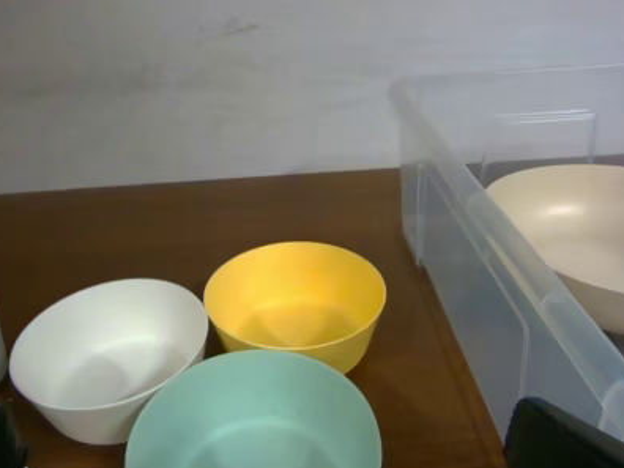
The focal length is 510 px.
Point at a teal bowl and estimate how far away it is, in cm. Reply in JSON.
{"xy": [256, 437], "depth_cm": 29.0}
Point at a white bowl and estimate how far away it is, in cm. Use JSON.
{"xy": [115, 339], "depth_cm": 36.5}
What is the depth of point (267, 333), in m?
0.37
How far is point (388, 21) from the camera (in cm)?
53.5
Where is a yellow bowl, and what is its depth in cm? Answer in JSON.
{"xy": [297, 293], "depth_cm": 39.8}
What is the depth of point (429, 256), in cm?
40.4
